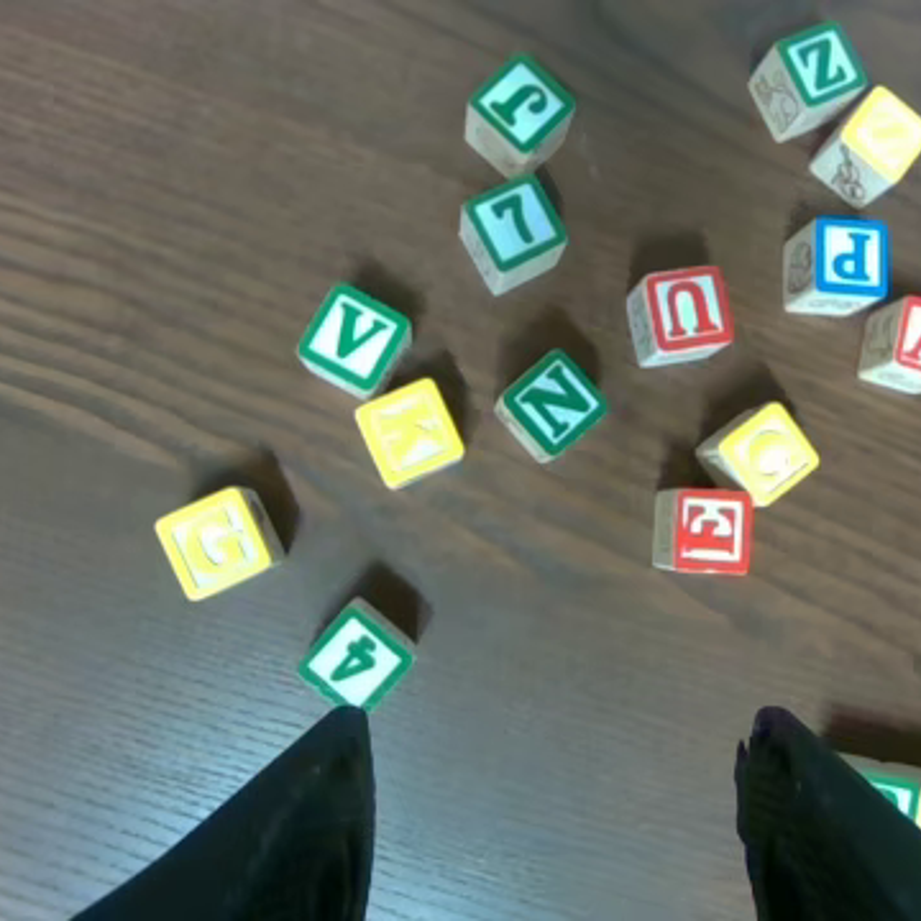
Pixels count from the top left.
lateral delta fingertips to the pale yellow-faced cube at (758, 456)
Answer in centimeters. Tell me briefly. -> For the pale yellow-faced cube at (758, 456): 7.7 centimetres right.
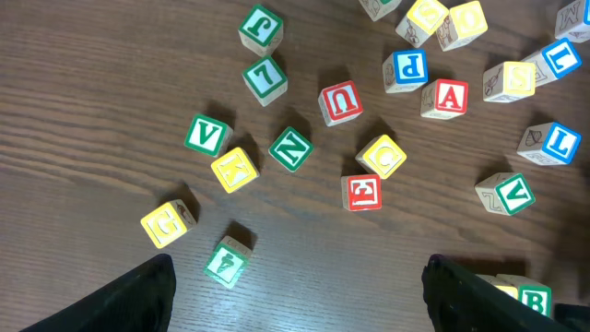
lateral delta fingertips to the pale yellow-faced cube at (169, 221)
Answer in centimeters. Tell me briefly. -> For the pale yellow-faced cube at (169, 221): 10.8 centimetres left.
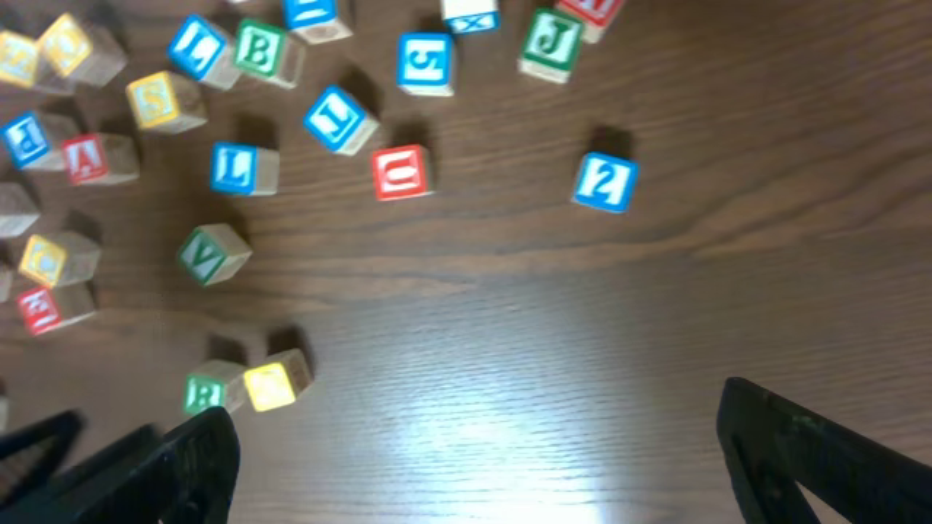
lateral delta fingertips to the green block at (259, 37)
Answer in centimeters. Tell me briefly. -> For the green block at (259, 37): 12.6 centimetres left.
